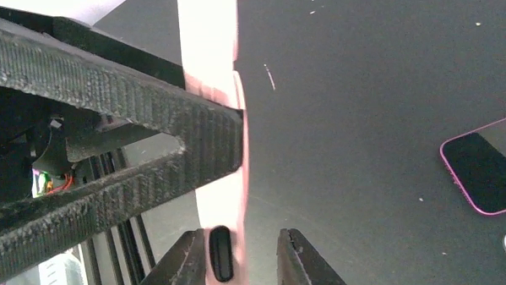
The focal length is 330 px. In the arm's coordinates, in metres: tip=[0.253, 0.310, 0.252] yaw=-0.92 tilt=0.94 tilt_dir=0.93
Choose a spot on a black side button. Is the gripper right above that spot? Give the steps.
Black side button: at (220, 253)
Where the gripper would land: (241, 246)
Error right in the image ≈ -0.003 m
Error up in the image ≈ -0.003 m
Image right, in the arm's axes = (cos(yaw), sin(yaw)) = (cos(-0.92), sin(-0.92)) = (0.606, -0.796)
Image up, in the arm's axes = (-sin(yaw), cos(yaw)) = (0.796, 0.606)
Move = error right × image right + error up × image up = -0.003 × (0.606, -0.796) + (-0.003) × (0.796, 0.606) = (-0.004, 0.001) m
Target = tip + move = (0.253, 0.310) + (-0.004, 0.001) = (0.249, 0.311) m
Distance to move = √((-0.004)² + 0.001²) = 0.004 m
Lined up (within 0.02 m)? 0.004 < 0.02, so yes
